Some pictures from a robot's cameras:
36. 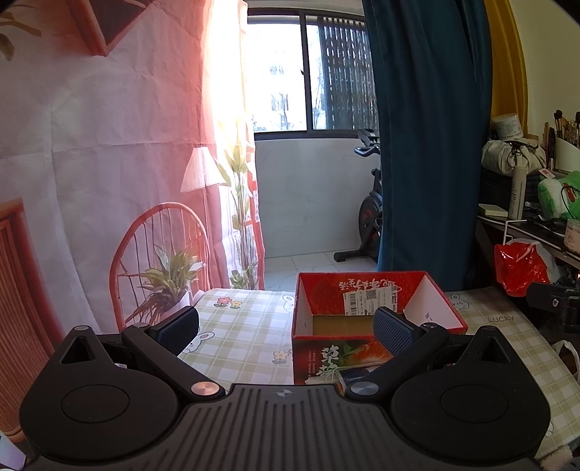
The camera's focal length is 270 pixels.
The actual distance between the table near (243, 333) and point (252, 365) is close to 108 millimeters.
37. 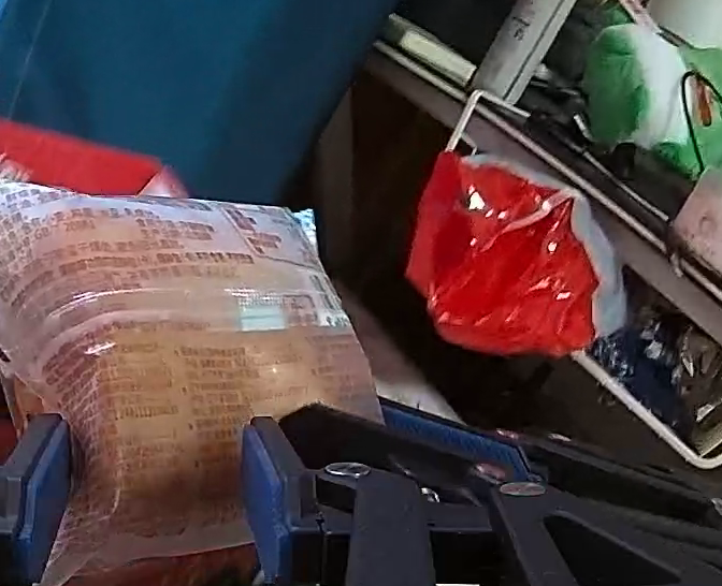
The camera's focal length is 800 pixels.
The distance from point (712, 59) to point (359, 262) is 516 millimeters.
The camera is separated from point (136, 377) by 146 millimeters.
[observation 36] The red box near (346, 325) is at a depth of 593 millimeters.
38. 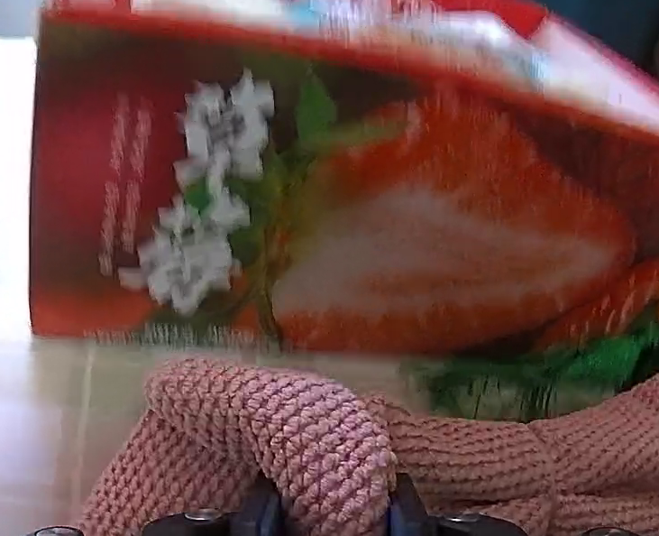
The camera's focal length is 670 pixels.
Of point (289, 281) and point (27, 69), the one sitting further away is point (27, 69).
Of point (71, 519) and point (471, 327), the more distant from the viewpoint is point (471, 327).
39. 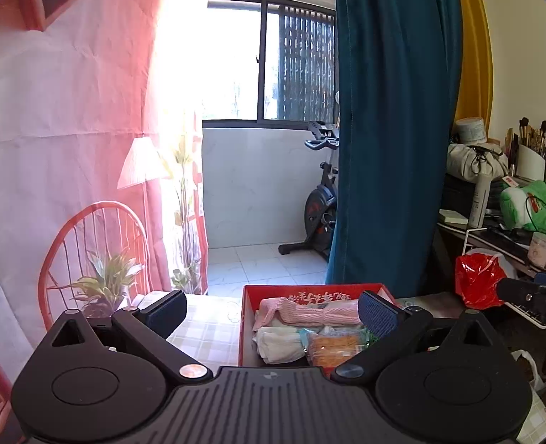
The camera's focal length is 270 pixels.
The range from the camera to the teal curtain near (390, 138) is 557 millimeters.
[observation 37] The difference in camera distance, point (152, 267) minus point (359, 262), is -887 millimeters.
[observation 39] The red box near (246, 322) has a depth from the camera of 439 millimeters.
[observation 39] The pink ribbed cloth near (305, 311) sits 465 millimeters from the camera.
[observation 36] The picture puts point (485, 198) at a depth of 699 millimeters.
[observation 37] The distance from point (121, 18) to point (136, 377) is 444 millimeters.
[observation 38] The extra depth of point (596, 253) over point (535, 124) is 46 millimeters.
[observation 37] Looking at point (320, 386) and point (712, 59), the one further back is point (712, 59).
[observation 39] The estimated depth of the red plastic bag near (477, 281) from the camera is 463 millimeters.
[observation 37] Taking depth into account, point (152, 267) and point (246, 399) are 34 millimeters apart.
